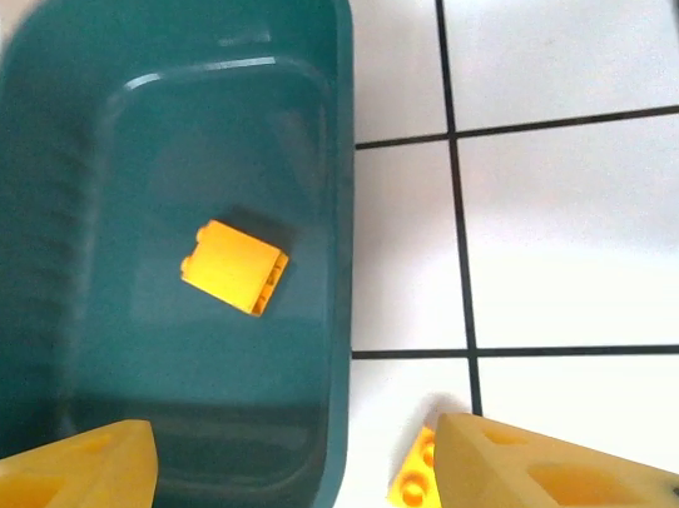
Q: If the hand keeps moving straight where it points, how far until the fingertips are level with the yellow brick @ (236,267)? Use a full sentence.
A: Moving straight along its axis, the tool tip reaches the level of the yellow brick @ (236,267) after 13.0 cm.
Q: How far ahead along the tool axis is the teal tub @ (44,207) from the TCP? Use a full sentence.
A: Along the gripper's pointing direction, the teal tub @ (44,207) lies ahead of the fingertips by 16.3 cm.
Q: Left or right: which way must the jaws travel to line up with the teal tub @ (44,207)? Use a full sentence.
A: Compared with the jaws, the teal tub @ (44,207) is off to the left.
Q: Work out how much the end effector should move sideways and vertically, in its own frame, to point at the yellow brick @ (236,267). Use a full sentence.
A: To center the yellow brick @ (236,267) on the tool axis, the gripper moves 2.3 cm to the left and 2.9 cm down.
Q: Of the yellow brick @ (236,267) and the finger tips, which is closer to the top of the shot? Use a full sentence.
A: The yellow brick @ (236,267) is nearer the top of the shot than the finger tips.
